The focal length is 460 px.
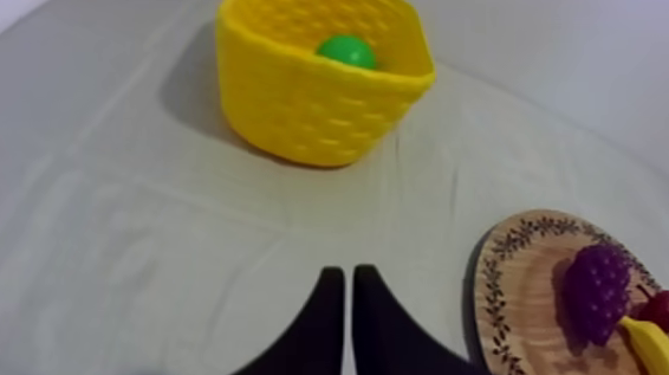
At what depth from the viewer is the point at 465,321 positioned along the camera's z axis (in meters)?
0.354

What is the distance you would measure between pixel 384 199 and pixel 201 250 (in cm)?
18.5

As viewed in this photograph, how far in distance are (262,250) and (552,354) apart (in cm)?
26.7

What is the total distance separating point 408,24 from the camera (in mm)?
489

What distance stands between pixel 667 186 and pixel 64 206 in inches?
37.03

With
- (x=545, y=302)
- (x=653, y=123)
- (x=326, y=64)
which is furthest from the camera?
(x=653, y=123)

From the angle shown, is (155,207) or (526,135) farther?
(526,135)

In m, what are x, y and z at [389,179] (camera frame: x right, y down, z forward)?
(0.055, -0.008, 0.460)

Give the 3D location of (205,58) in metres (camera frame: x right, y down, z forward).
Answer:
(-0.154, -0.154, 0.514)

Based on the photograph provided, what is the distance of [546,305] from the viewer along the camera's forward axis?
1.286 feet

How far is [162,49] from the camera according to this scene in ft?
1.649

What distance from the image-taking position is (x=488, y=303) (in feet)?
1.187

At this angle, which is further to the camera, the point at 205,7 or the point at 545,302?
the point at 205,7

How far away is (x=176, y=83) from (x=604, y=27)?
63.6 centimetres

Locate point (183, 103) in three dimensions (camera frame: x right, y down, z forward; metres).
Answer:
(-0.154, -0.086, 0.446)

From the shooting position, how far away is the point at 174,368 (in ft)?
0.849

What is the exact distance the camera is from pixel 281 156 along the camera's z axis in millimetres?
419

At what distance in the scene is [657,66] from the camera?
0.625 metres

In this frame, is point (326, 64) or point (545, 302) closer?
point (326, 64)

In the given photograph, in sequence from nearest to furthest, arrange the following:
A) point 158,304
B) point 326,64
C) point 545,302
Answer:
point 158,304 < point 326,64 < point 545,302

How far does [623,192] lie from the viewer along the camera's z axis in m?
0.618

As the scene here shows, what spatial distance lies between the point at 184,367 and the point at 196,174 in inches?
6.95

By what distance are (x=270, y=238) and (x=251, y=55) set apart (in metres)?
0.145
